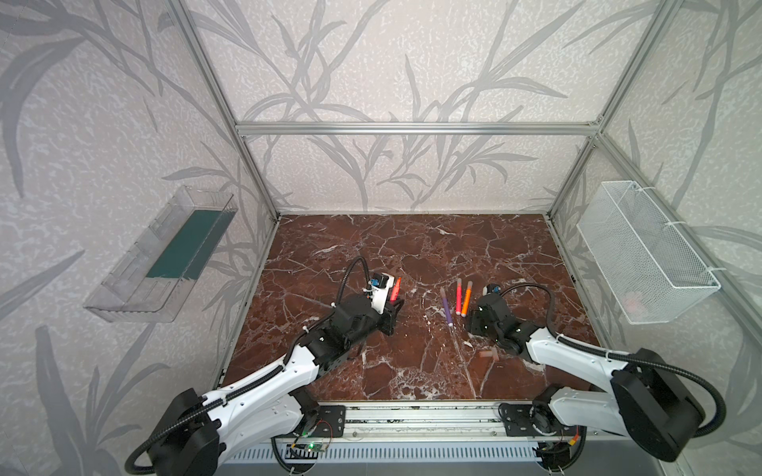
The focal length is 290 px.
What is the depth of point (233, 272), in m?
0.995
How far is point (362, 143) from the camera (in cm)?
103.6
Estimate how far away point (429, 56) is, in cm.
82.5
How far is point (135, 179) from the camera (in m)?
0.626
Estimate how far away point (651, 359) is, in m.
0.453
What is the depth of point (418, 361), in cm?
85.0
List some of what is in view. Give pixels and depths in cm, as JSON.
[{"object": "aluminium base rail", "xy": [390, 421], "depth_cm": 76.6}, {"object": "white wire mesh basket", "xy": [651, 270], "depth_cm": 64.2}, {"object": "aluminium frame crossbar", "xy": [399, 129], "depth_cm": 97.1}]
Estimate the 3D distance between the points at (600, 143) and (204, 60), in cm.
122.1
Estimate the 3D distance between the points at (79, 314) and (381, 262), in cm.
75.4
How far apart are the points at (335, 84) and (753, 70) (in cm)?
95.0
